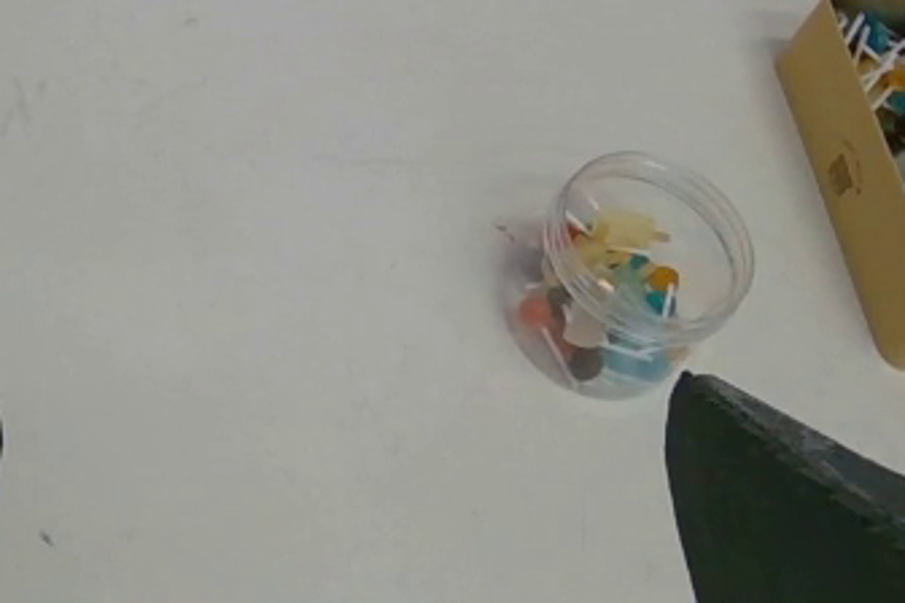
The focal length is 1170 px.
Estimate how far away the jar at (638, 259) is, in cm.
48.2
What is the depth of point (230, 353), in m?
0.466
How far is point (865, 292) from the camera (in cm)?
53.8
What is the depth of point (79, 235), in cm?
48.3
